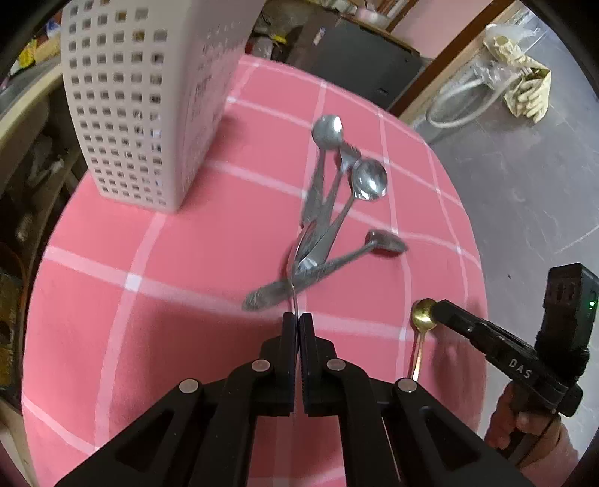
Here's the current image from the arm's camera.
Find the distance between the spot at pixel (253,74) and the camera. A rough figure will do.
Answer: I'd estimate 0.22m.
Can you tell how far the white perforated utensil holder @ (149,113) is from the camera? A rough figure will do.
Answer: 0.07m or so.
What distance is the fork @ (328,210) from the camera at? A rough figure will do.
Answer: The depth is 0.19m.
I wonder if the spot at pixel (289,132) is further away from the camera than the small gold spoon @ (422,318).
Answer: yes
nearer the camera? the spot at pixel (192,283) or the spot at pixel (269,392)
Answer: The spot at pixel (269,392) is closer.
